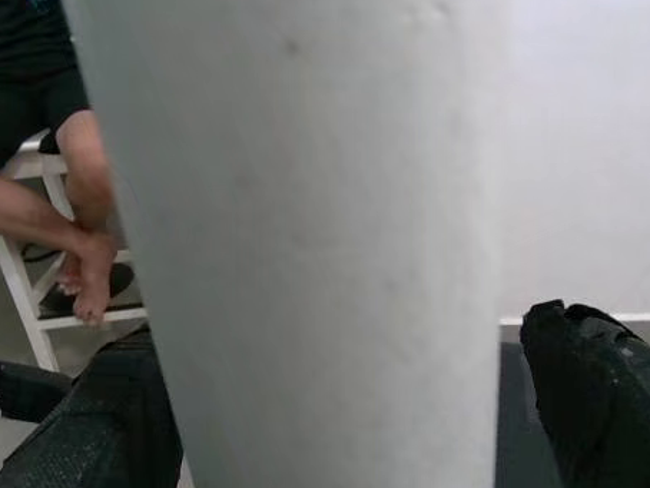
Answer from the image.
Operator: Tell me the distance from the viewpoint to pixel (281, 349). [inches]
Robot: Its depth is about 2.3 inches.
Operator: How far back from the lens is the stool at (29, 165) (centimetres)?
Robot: It's roughly 104.7 centimetres from the lens.
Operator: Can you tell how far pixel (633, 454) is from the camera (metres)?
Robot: The depth is 0.069 metres.
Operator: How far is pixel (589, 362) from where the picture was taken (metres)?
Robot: Looks like 0.079 metres.
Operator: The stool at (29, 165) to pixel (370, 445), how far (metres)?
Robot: approx 1.140 metres
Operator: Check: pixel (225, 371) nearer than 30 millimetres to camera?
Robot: No
